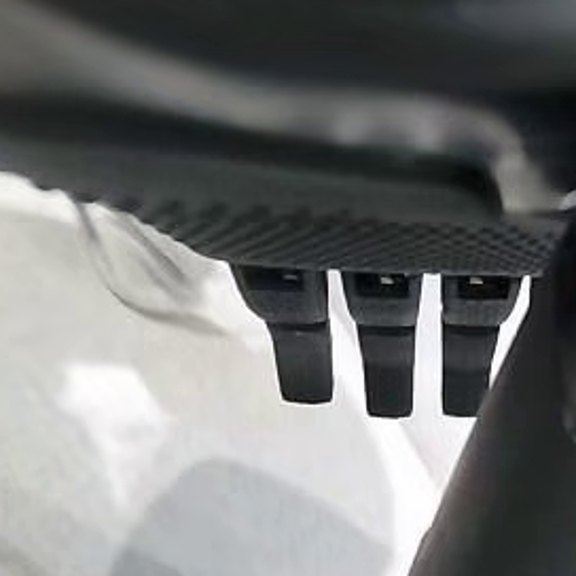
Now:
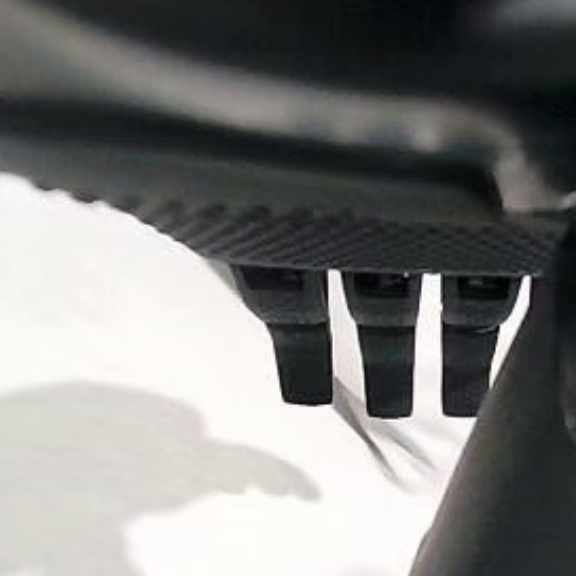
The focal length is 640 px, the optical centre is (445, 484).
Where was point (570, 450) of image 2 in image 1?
on the gripper
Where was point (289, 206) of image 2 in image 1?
on the gripper
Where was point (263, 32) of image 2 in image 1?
on the gripper
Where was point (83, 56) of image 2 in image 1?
on the gripper
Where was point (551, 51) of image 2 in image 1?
on the gripper
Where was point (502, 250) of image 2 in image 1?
on the gripper
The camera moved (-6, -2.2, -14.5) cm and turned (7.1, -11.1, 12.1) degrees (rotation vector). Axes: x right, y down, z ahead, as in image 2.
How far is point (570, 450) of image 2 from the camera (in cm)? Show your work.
Same point in image 1: it moves with the camera, so can't triangulate
Depth by eye ≈ 6.0 cm
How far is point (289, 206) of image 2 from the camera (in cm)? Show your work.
Same point in image 1: it moves with the camera, so can't triangulate
Depth by eye ≈ 6.0 cm
